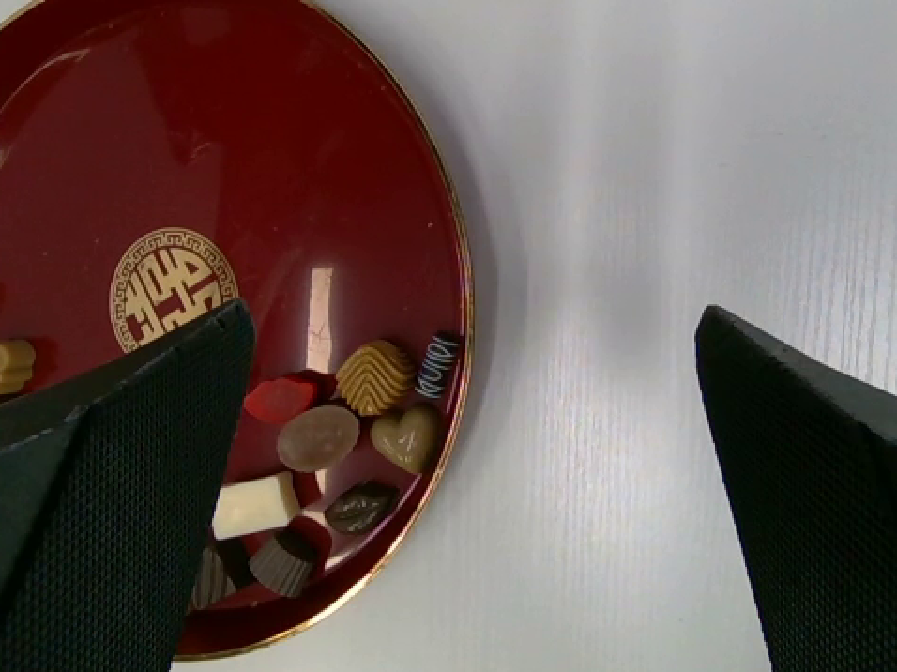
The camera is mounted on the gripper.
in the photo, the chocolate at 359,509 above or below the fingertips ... below
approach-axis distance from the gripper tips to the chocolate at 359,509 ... 1.0 in
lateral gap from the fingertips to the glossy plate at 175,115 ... left 5.6 in
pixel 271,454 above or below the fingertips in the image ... below
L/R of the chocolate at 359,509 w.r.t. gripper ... left
